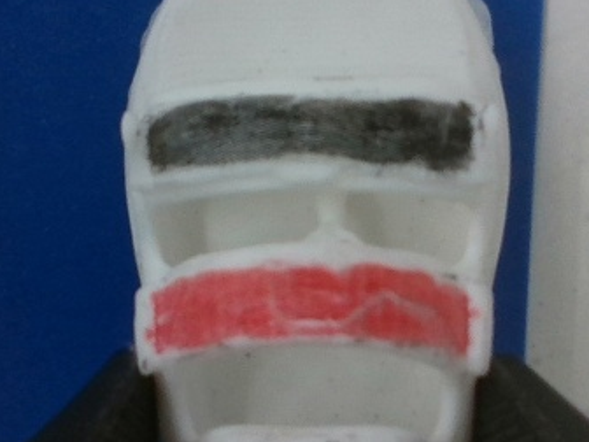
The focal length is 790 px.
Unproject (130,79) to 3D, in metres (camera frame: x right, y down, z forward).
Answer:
(-0.026, -0.022, 0.125)

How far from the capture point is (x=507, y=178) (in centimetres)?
13.9

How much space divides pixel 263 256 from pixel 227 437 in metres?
0.022

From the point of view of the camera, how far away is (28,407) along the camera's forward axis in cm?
13.3

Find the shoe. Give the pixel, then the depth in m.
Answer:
(307, 232), 0.099 m

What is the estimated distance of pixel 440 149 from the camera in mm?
101

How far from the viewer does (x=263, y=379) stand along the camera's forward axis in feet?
0.316

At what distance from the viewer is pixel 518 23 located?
0.137 m

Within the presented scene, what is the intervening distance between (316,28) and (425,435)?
0.053m

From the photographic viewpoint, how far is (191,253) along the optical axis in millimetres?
102

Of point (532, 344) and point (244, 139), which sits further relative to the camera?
point (532, 344)

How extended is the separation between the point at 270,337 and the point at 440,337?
0.022 metres

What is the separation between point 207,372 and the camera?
9.8cm

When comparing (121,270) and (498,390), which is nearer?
(498,390)

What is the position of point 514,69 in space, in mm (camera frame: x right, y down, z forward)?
(38, -26, 139)

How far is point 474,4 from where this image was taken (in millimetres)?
133

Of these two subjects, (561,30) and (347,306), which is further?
(561,30)
